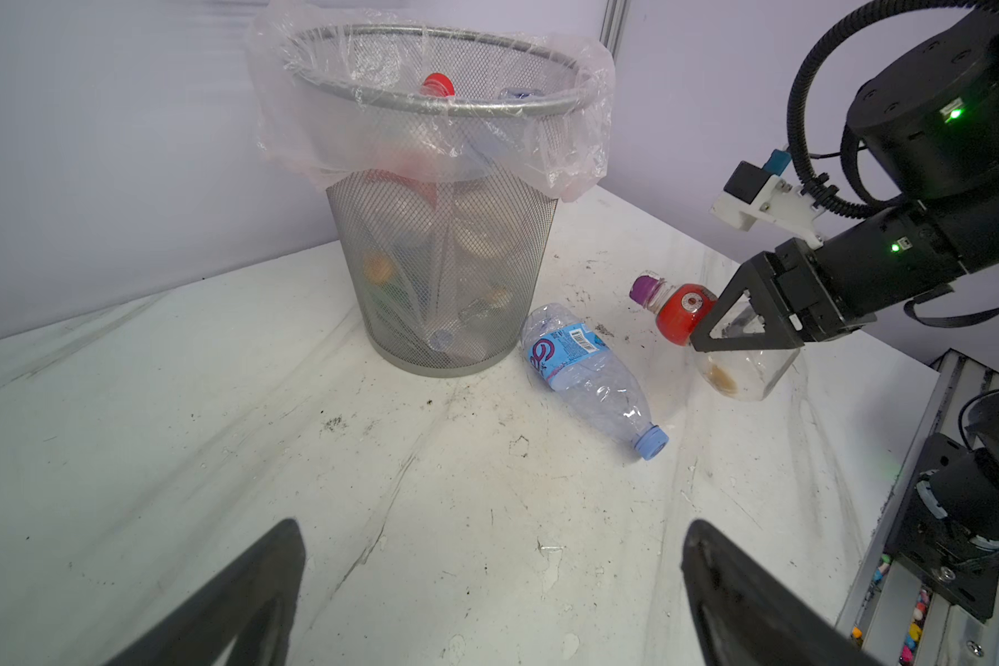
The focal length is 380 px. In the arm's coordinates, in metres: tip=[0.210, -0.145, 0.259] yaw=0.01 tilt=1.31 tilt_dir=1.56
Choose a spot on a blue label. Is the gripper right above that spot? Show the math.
Blue label: at (567, 353)
Where the gripper would land: below the image
Gap right in the image ≈ 0.099 m
Gap up in the image ≈ 0.256 m
Image right, in the arm's axes = (cos(yaw), sin(yaw)) = (cos(0.01), sin(0.01)) = (1.000, 0.010)
Image up, in the arm's axes = (-sin(yaw), cos(yaw)) = (-0.010, 1.000)
Move = gap right × image right + gap up × image up = 0.099 × (1.000, 0.010) + 0.256 × (-0.010, 1.000) = (0.096, 0.257) m
Target = tip + move = (0.210, -0.145) + (0.096, 0.257) = (0.306, 0.112) m
Length of the move = √(0.096² + 0.257²) = 0.274 m
Lined up (within 0.02 m)? 0.274 ≥ 0.02, so no
